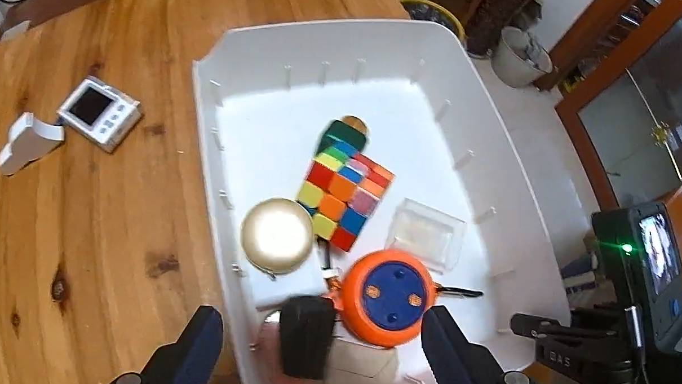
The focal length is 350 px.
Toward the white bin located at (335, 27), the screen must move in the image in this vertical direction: up.
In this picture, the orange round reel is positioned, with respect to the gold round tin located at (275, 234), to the right.
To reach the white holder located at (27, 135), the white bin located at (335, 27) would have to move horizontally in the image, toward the left.
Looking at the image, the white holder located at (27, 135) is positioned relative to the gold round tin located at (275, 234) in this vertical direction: up.
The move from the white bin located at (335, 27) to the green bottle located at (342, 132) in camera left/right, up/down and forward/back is 0.6 cm right, 9.6 cm down and 1.6 cm forward.
